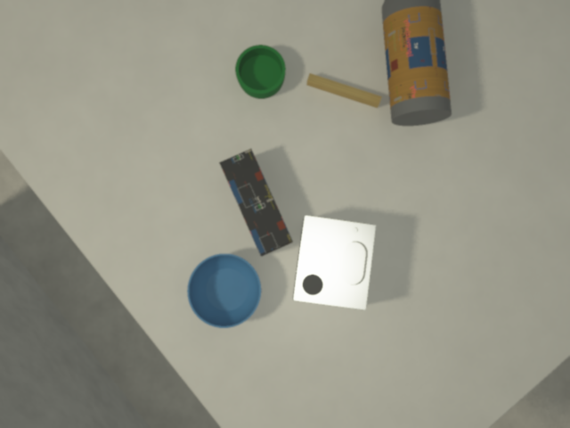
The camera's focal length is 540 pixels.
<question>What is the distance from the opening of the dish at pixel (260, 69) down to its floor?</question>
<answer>Roughly 1.9 cm.</answer>
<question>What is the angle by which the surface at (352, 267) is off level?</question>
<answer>Roughly 0 deg.</answer>
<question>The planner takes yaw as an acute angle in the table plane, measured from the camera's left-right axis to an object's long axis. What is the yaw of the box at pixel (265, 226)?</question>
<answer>Roughly 66 deg.</answer>
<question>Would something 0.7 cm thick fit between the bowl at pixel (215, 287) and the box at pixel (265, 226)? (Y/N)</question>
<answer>Y.</answer>
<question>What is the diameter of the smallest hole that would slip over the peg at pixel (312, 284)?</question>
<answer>Roughly 2.3 cm.</answer>
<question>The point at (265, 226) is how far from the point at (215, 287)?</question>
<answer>Roughly 10.0 cm.</answer>
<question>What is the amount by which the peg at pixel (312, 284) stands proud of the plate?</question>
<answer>Roughly 0.8 cm.</answer>
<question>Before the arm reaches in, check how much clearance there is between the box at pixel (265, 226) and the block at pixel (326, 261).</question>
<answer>Roughly 0.9 cm.</answer>
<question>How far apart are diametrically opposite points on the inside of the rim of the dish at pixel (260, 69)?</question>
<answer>Roughly 5.2 cm.</answer>
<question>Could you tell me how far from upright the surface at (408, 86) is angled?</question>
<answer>Roughly 56 deg.</answer>
